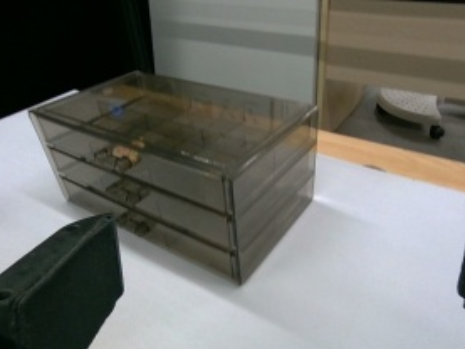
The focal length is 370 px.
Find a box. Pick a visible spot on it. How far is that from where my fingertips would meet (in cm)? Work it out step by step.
Where the fingertips would meet: at (286, 222), depth ≈ 11.2 cm
Box: at (183, 155), depth ≈ 25.6 cm
Ahead = object depth − fingertip depth = 25.6 − 11.2 = 14.4 cm
Right of the fingertips ≈ -6.1 cm
Down from the fingertips ≈ -3.9 cm
Total distance = √(ahead² + right² + down²) = √(14.4² + (-6.1)² + (-3.9)²) = 16.1 cm
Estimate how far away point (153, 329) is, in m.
0.264
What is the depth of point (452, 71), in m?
1.262
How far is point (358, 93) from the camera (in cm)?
194.8
